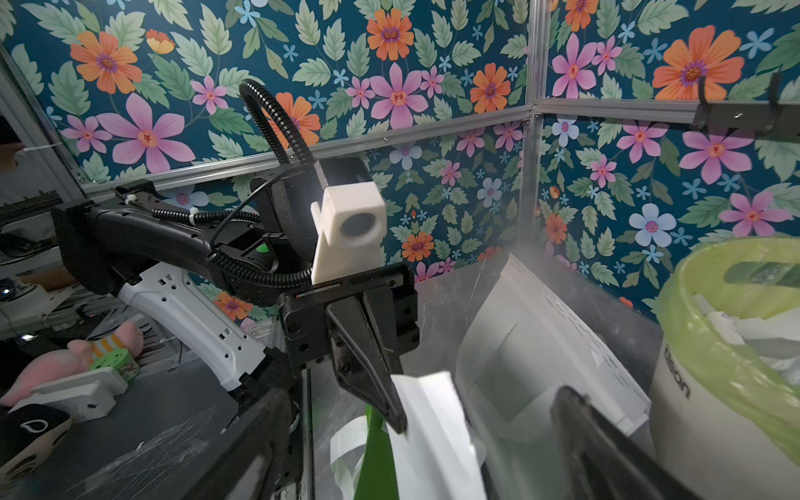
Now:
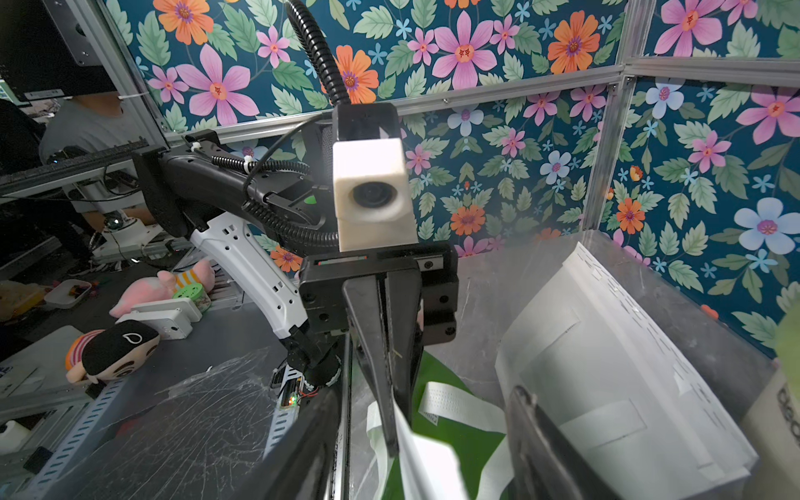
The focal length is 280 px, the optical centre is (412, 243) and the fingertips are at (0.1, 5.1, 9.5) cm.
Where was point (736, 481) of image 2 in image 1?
[642, 426]
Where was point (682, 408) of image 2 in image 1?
[600, 378]
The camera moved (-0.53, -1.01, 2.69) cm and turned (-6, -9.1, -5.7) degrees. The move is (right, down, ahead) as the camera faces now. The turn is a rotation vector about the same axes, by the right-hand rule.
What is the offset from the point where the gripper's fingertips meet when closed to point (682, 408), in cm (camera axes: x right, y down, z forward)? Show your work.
In image 1: (600, 378)
Lens distortion: small
Without the rotation = (600, 378) rotated by (6, 9.1, 5.7) degrees = (646, 379)
Disparity in x = 646 − 682 = -36 px
Pixels from centre = 646 − 412 = 234 px
Depth = (focal length × move right − pixels from centre × move ahead) ÷ disparity = (280 × (-0.53) − 234 × 2.69) ÷ (-36) = (-148.4 − 629.46) ÷ (-36) = -777.86 ÷ (-36) = 21.6 cm
Right of the camera ≈ 20.8 cm
Down from the camera ≈ 12.0 cm
From the fingertips = (right, down, depth) − fingertips = (20.8, 12.0, 21.6) − (0.1, 5.1, 9.5) = (20.7, 6.9, 12.1) cm
Between the fingers? no
